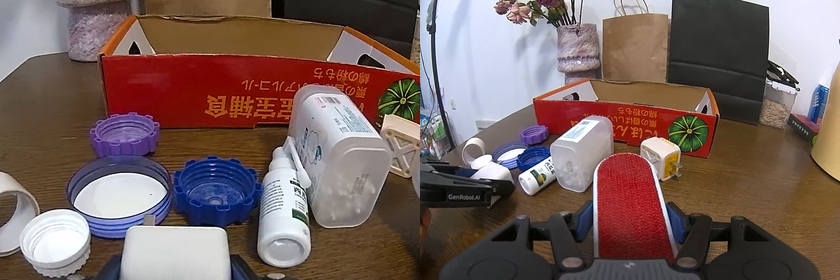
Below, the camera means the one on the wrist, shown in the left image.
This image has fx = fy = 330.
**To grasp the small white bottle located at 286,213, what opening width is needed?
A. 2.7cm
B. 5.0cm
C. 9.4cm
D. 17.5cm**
A

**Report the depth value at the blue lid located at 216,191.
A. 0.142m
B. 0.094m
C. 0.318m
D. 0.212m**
D

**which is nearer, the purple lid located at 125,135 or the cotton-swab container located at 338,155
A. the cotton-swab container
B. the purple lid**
A

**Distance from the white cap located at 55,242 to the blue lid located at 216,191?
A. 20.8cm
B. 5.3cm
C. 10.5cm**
C

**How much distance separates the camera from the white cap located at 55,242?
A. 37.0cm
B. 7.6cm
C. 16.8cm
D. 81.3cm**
C

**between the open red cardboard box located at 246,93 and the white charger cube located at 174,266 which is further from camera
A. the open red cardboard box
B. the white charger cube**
A

